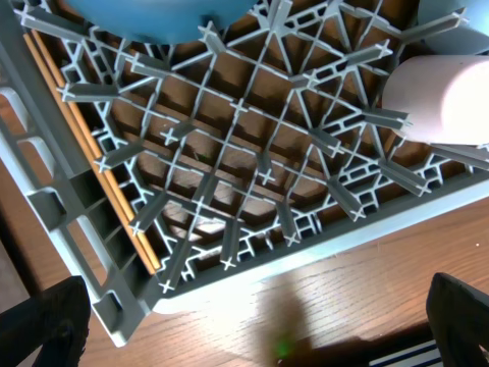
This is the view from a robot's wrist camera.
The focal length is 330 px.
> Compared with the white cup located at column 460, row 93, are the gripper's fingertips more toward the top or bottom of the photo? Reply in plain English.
The gripper's fingertips are closer to the bottom edge than the white cup located at column 460, row 93.
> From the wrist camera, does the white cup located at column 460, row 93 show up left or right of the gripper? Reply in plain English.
The lateral correction needed for the white cup located at column 460, row 93 is to the right.
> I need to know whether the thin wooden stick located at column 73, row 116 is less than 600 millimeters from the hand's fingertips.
yep
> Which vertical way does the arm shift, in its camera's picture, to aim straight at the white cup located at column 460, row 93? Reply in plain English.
Judging by the wrist camera, the tool tip reaches alignment with the white cup located at column 460, row 93 by moving up.
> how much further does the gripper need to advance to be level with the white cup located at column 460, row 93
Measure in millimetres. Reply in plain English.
Along where the gripper points, the separation between its tips and the white cup located at column 460, row 93 is 147 millimeters.
